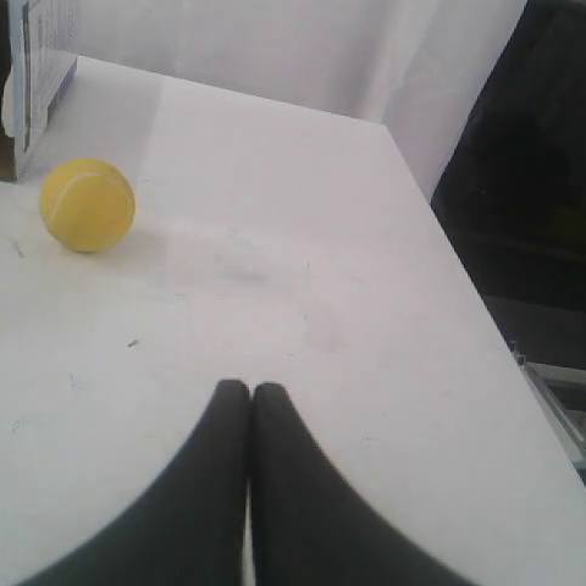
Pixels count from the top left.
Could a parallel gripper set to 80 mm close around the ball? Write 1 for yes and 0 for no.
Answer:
1
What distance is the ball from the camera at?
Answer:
376 mm
